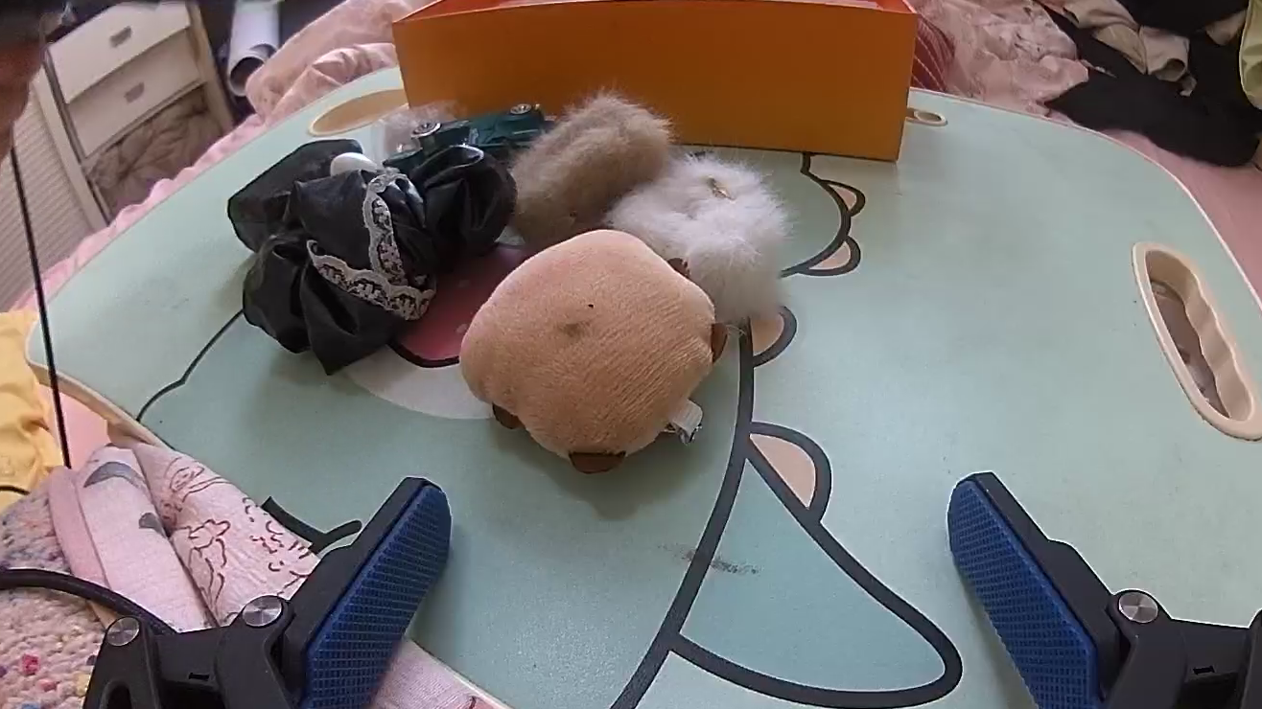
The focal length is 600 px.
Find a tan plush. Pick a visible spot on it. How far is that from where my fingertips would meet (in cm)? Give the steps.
Where the fingertips would meet: at (696, 479), depth ≈ 12.9 cm
Tan plush: at (590, 346), depth ≈ 11.1 cm
Ahead = object depth - fingertip depth = 11.1 - 12.9 = -1.8 cm
Right of the fingertips ≈ -2.0 cm
Down from the fingertips ≈ -3.1 cm
Total distance = √(ahead² + right² + down²) = √((-1.8)² + (-2.0)² + (-3.1)²) = 4.1 cm
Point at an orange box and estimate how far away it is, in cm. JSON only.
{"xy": [759, 57], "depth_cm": 21.7}
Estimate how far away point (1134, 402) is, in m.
0.141
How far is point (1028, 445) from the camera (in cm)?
13.0
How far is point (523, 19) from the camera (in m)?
0.218
